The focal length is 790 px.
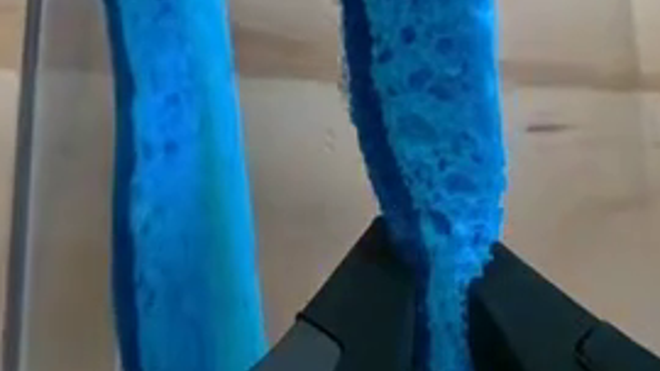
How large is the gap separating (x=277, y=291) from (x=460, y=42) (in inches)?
5.22

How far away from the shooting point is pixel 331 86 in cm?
21.8

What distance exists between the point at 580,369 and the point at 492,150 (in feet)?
0.100

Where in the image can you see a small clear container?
(40, 47)

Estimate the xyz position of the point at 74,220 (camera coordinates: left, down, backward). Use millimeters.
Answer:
(64, 9, -204)

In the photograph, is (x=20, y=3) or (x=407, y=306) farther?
(x=20, y=3)

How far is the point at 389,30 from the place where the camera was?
86mm

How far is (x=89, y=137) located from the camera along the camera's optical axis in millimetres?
207

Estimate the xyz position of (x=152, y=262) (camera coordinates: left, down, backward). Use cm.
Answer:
(2.9, 1.2, -13.4)

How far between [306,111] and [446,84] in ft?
0.428

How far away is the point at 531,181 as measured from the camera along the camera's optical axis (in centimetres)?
22.4

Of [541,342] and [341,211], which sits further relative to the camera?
[341,211]

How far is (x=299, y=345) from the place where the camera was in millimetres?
70

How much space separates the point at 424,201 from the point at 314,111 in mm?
130

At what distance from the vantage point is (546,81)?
0.751 ft

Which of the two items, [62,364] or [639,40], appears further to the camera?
[639,40]

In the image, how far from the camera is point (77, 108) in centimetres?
20.7

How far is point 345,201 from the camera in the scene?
8.46 inches
